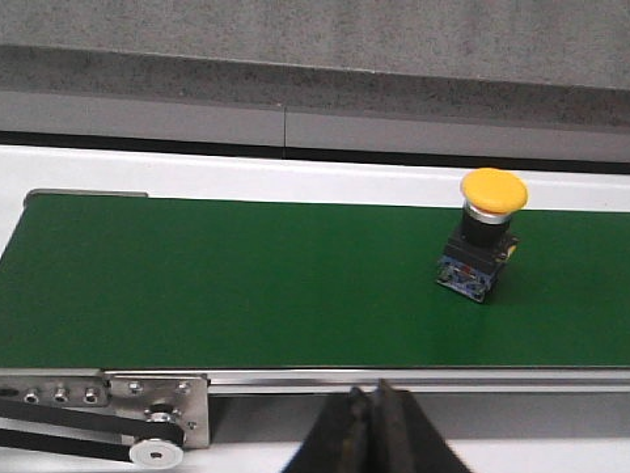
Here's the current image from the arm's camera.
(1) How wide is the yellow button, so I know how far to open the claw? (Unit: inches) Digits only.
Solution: 1.4
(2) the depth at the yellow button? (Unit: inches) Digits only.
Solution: 13.9
